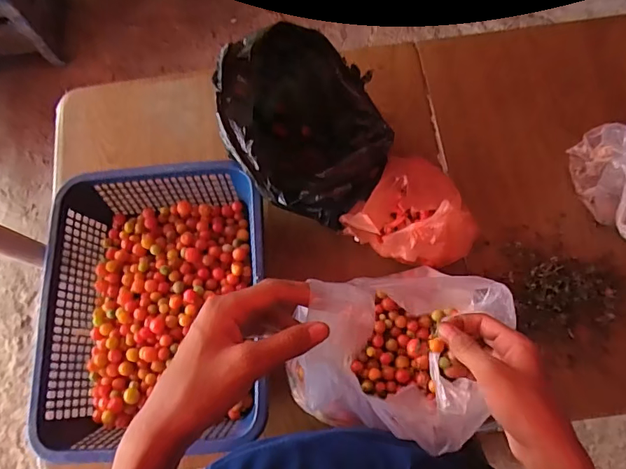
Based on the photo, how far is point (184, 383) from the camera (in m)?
0.278

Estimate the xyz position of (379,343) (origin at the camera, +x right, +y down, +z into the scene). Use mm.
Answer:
(87, 142, 596)

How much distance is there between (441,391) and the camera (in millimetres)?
418

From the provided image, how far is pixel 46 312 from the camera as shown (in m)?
0.558

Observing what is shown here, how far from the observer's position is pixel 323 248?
698 mm

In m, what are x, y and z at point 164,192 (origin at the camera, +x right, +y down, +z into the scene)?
(-0.213, -0.061, 0.653)

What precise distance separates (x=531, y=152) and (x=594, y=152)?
84 millimetres

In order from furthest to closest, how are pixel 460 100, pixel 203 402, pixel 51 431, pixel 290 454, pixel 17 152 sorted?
pixel 17 152 > pixel 460 100 > pixel 51 431 > pixel 290 454 > pixel 203 402

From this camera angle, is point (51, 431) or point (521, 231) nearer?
point (51, 431)

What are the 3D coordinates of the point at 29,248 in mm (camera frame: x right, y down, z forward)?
(-403, 20, 651)

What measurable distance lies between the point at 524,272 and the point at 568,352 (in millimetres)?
116

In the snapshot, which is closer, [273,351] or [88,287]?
[273,351]

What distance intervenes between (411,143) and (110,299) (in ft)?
1.657

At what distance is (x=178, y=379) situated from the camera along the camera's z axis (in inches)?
11.08

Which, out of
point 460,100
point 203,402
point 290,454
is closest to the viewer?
point 203,402

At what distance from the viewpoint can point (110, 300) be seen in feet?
2.097

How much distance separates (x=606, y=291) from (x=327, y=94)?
478mm

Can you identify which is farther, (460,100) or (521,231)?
(460,100)

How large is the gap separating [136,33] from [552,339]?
1797 millimetres

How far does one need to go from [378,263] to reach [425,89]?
0.300 m

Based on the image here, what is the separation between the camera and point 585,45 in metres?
0.761

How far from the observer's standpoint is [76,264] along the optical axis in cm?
62.4

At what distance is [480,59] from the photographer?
0.749 m
